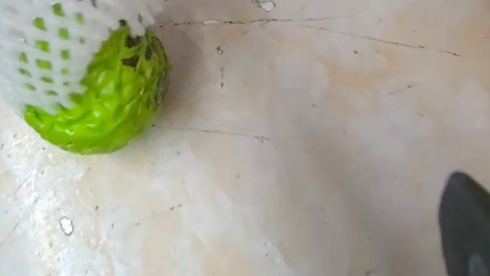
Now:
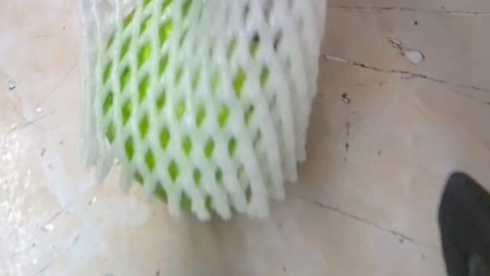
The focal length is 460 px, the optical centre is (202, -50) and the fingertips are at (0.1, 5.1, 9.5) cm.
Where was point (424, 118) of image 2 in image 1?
[276, 50]
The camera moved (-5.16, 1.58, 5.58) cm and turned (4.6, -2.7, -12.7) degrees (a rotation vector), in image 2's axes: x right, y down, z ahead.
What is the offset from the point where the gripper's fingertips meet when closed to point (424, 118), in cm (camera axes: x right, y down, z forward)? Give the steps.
Match in image 1: (276, 50)
Lens distortion: small
With the camera's turn undone = (276, 50) rotated by (-4.6, 2.7, 12.7) degrees = (271, 107)
Parallax in x = 271 - 424 = -153 px
Pixels from centre = 271 - 202 = 69 px
Depth = (focal length * move right - pixels from centre * move ahead) / parallax = (460 * (-5.16) - 69 * 5.58) / (-153) = (-2373.6 - 385.02) / (-153) = -2758.62 / (-153) = 18.0 cm
Right of the camera ~ 8.7 cm
Down from the camera ~ 6.1 cm
Offset = (right, down, depth) - fingertips = (8.7, 6.1, 18.0) - (0.1, 5.1, 9.5) = (8.6, 1.0, 8.5) cm
Would closing now pinch that exact spot? no
